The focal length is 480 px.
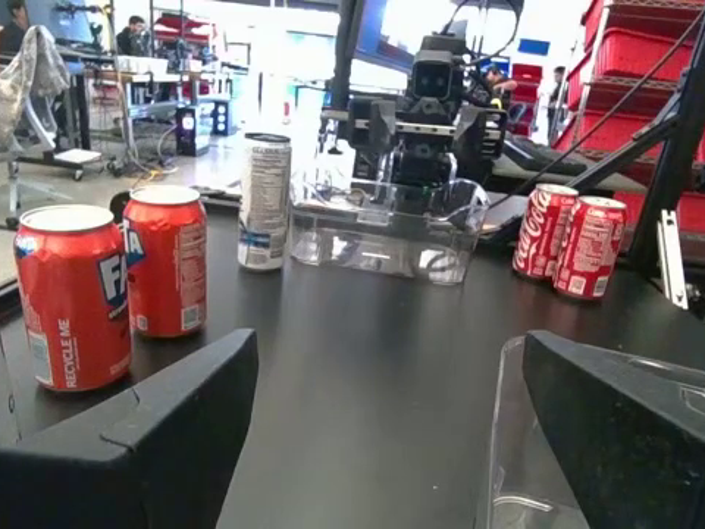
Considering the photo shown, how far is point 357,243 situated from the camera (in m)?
0.619

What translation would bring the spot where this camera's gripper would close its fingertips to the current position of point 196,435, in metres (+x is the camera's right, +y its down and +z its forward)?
(-0.035, 0.007, -0.035)

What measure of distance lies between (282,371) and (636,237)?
2.055 feet

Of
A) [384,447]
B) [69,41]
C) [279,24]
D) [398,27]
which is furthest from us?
[279,24]

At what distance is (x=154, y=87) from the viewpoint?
476.4 centimetres

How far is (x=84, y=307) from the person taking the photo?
315 mm

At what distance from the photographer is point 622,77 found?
241.6 cm

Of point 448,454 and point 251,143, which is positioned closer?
point 448,454

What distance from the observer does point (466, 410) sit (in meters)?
0.373

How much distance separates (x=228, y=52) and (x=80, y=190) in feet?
6.698

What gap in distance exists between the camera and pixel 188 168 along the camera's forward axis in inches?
184.48

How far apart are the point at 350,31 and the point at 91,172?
4273 mm

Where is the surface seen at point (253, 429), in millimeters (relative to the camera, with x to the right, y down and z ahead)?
(-69, 114, 328)

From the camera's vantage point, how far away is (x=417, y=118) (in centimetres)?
57.0

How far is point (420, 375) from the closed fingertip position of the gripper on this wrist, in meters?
0.316

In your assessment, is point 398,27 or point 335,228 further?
point 398,27

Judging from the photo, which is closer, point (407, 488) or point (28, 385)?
point (407, 488)

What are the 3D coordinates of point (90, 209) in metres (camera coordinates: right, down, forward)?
(-0.185, -0.039, 0.335)

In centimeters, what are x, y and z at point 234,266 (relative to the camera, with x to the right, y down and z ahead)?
(-14.5, 0.3, 58.4)

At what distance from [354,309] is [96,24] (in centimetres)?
489.9

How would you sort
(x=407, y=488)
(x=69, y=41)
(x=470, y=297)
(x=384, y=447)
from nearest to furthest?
1. (x=407, y=488)
2. (x=384, y=447)
3. (x=470, y=297)
4. (x=69, y=41)

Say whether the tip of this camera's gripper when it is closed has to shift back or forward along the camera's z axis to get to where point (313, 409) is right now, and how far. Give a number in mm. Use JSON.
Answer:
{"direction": "forward", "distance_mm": 246}

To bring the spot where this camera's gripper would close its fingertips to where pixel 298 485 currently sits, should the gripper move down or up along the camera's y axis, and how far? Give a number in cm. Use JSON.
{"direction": "down", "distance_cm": 11.4}

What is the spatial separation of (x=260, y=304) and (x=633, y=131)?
2780 millimetres

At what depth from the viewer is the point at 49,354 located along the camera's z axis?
32.2 centimetres

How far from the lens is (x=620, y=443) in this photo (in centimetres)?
7.4

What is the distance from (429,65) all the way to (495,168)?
69.2cm
